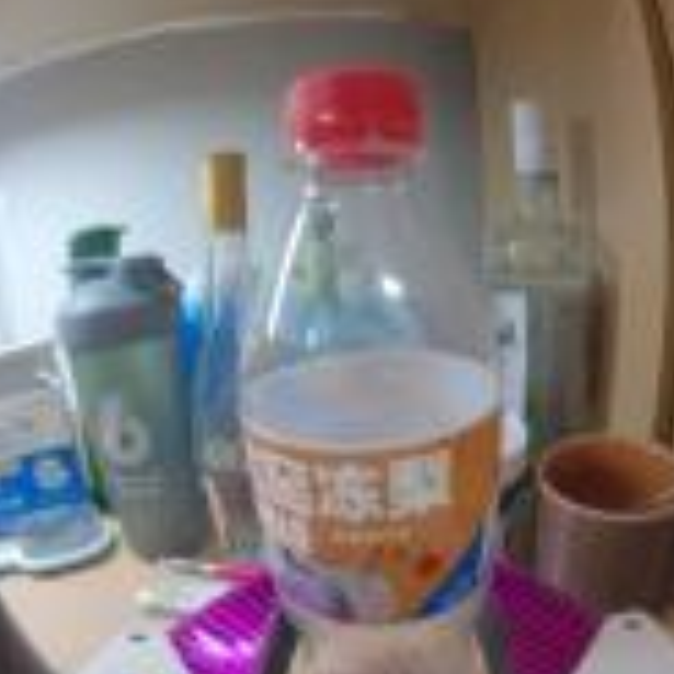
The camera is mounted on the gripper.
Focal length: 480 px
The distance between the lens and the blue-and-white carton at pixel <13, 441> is 33.7 cm.
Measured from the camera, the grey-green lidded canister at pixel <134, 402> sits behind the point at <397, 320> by 20.9 cm.
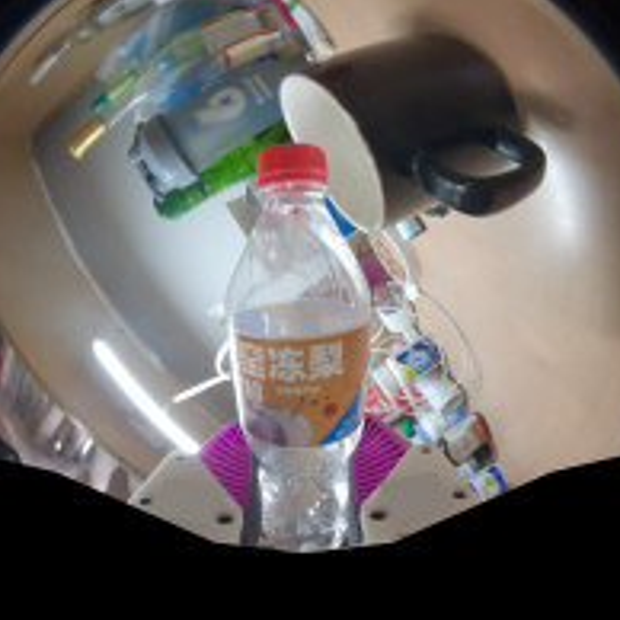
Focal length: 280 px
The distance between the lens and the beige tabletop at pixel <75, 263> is 40.0 cm.
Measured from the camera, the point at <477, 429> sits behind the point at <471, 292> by 10.0 cm.
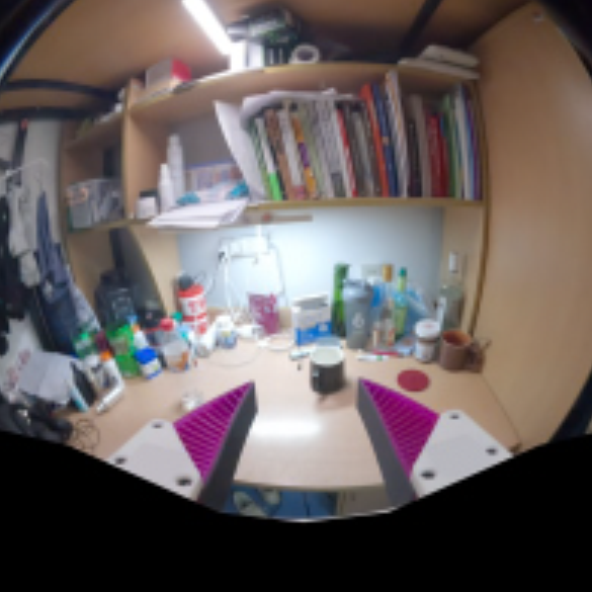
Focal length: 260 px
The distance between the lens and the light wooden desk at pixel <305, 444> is 51.0 cm.
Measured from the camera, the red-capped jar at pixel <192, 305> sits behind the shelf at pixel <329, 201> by 33.5 cm.
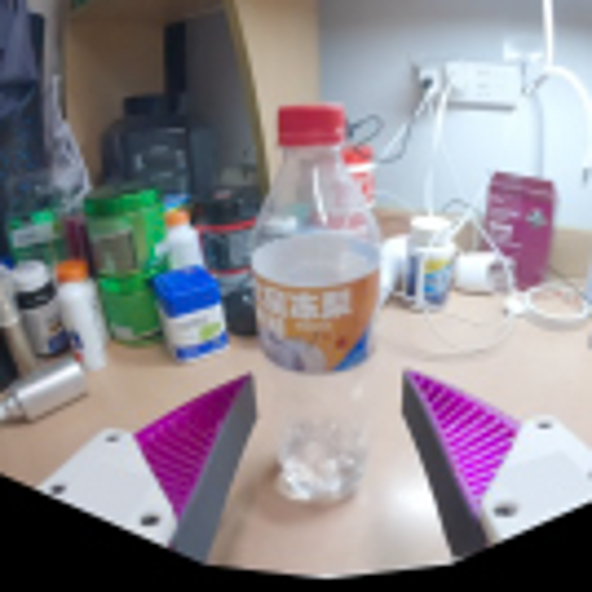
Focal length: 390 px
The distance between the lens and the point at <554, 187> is 39.6 cm.
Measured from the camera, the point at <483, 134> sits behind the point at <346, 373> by 41.5 cm.
